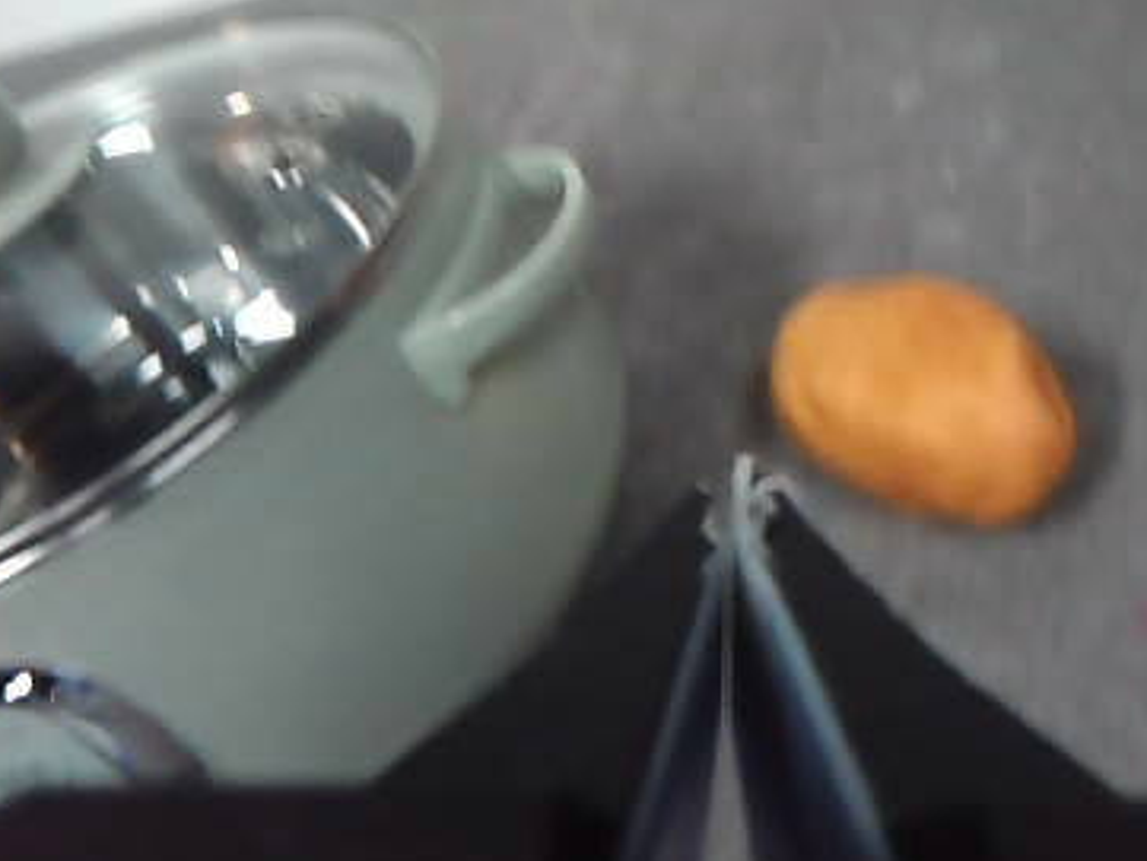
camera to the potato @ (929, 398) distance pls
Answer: I'd estimate 35.8 cm.
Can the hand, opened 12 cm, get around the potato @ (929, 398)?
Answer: Yep.
